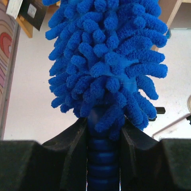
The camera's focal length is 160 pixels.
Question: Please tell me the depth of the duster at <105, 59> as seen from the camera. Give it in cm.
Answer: Approximately 10.0 centimeters.

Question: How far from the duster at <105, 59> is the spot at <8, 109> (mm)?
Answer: Around 513 millimeters.

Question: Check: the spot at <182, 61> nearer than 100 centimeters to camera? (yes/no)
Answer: Yes

